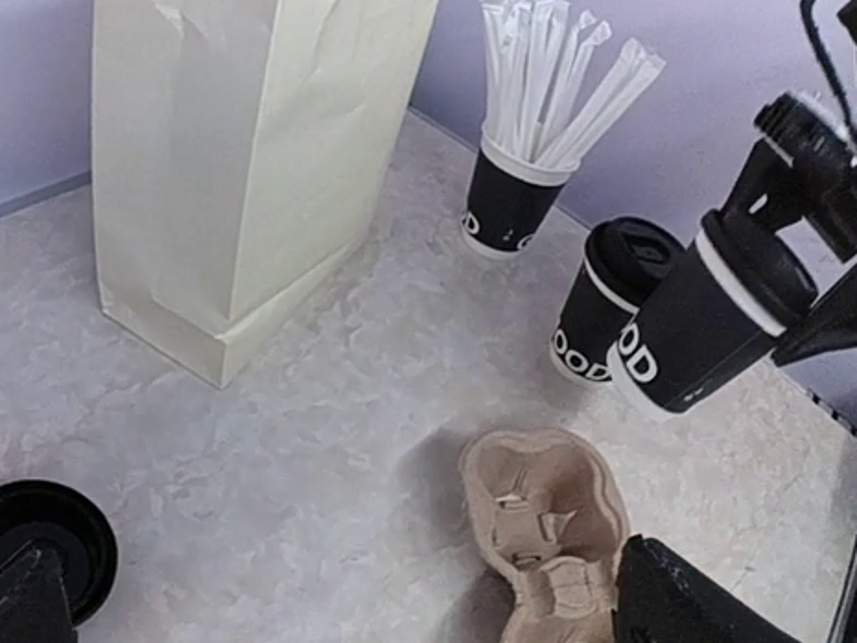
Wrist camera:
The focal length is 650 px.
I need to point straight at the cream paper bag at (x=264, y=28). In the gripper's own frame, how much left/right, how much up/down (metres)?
0.029 m left, then 0.063 m up
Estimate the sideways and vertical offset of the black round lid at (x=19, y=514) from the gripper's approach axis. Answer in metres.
0.175 m left, then 0.174 m down
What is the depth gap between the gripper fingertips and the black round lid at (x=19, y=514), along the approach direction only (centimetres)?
16.2 cm
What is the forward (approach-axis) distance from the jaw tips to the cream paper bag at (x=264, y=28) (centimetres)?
21.7 cm
